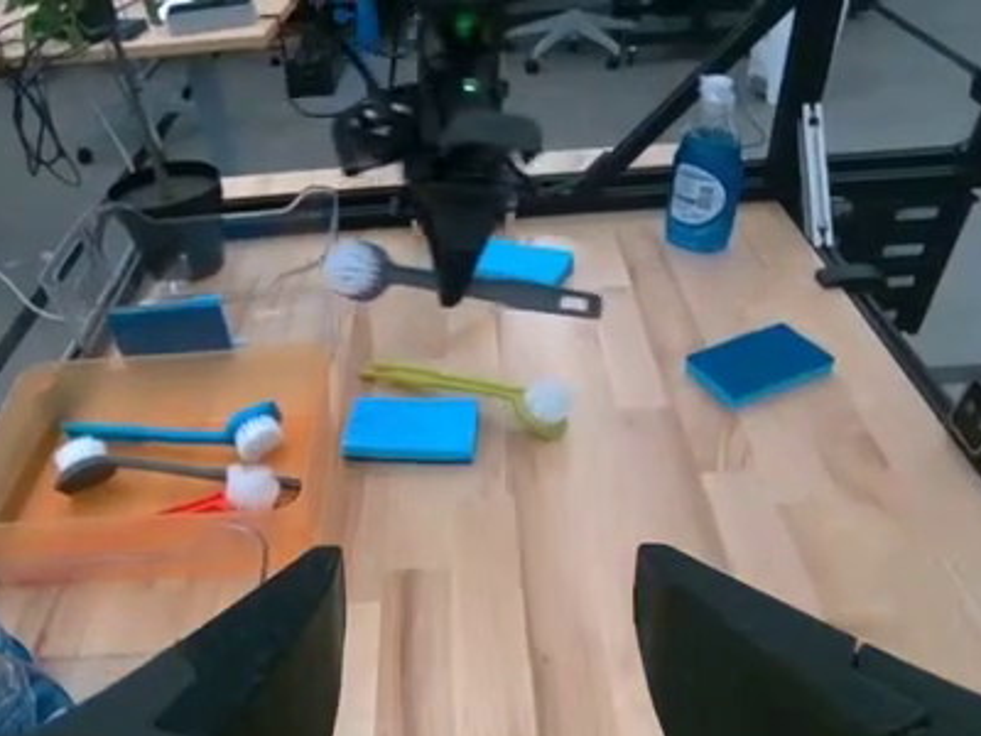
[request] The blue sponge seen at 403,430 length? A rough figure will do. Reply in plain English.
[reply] Lengthwise, the blue sponge seen at 403,430 comes in at around 10 centimeters.
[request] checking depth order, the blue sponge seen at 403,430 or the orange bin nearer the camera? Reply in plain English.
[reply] Depth-wise, of the blue sponge seen at 403,430 and the orange bin, the nearer is the orange bin.
